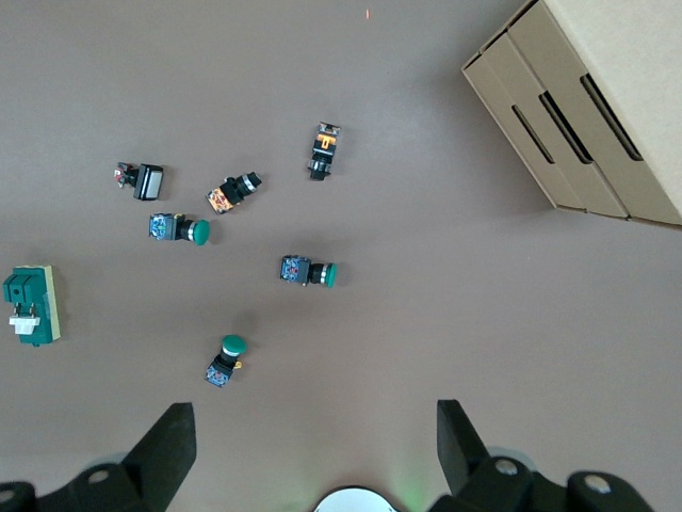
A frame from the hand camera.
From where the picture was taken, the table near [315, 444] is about 68.6 centimeters away.
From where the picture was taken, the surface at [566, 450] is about 67.4 centimeters away.
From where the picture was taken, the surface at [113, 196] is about 61.3 centimeters away.
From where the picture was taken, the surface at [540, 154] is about 51.6 centimeters away.
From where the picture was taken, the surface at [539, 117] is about 45.5 centimeters away.
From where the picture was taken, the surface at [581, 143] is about 41.8 centimeters away.
